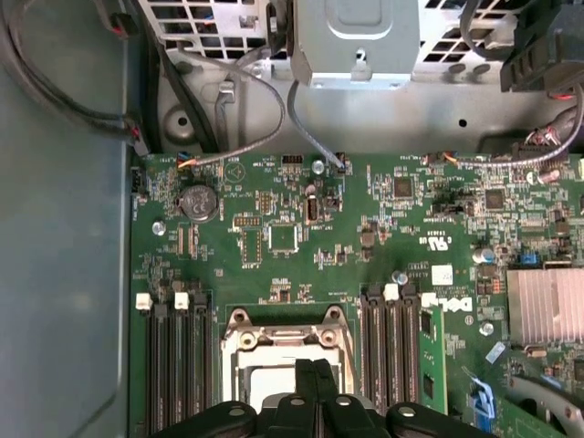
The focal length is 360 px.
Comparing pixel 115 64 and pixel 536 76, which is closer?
pixel 536 76

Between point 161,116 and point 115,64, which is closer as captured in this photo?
point 115,64

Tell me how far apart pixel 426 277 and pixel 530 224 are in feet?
0.246

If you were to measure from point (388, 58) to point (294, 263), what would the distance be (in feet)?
0.395

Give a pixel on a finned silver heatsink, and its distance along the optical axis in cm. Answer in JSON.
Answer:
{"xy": [546, 306], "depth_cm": 20.8}

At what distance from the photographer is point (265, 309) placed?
21.1 cm

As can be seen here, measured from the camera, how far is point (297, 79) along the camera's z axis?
0.525ft

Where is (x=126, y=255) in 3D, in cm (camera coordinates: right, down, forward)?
(-9.5, 1.8, 20.6)

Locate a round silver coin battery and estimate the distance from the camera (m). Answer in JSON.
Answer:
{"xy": [199, 203], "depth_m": 0.207}

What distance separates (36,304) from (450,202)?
21.5cm

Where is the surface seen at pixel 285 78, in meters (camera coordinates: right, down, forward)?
(-0.005, -0.095, 0.238)

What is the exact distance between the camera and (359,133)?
237 millimetres

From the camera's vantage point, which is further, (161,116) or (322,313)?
(161,116)

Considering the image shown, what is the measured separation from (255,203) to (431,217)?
0.353ft

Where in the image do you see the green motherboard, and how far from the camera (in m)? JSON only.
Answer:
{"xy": [301, 228], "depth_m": 0.216}

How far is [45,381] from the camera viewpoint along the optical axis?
133 mm

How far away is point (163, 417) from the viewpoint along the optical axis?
0.202m

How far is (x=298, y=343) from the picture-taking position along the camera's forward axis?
0.670 ft

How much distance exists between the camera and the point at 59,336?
143 millimetres

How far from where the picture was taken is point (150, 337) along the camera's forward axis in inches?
7.99
